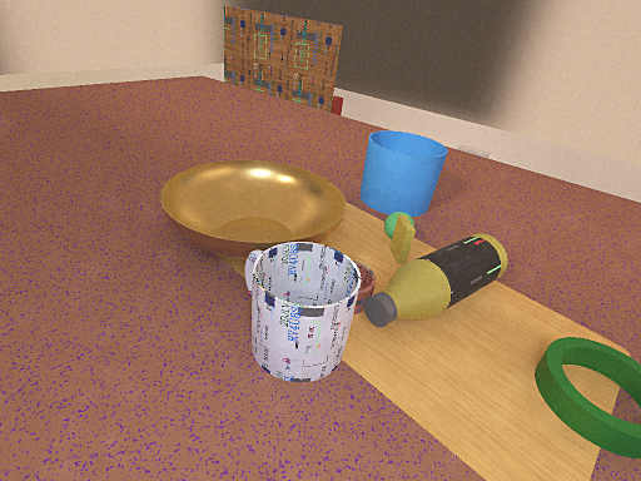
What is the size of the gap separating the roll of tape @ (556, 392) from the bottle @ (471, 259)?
8.2 centimetres

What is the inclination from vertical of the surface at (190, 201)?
46°

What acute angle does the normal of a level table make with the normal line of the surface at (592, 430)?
90°

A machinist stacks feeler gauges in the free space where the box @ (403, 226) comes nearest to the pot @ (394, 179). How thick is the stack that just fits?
9.3 centimetres

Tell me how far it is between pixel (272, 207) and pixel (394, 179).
18.2 centimetres

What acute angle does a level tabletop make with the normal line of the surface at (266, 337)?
1°

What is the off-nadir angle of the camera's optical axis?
58°

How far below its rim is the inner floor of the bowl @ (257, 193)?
5.8 centimetres

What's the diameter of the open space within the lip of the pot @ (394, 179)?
11.5 centimetres

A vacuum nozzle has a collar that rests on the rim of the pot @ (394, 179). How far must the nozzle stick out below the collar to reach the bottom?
9.4 centimetres

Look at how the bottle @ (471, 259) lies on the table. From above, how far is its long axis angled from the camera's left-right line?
38°

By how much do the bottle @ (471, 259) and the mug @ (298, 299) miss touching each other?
2.3 centimetres

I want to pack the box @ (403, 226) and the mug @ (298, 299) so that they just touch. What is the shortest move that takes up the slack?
14.0 centimetres

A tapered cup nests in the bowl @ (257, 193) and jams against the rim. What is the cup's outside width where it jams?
20.8 centimetres

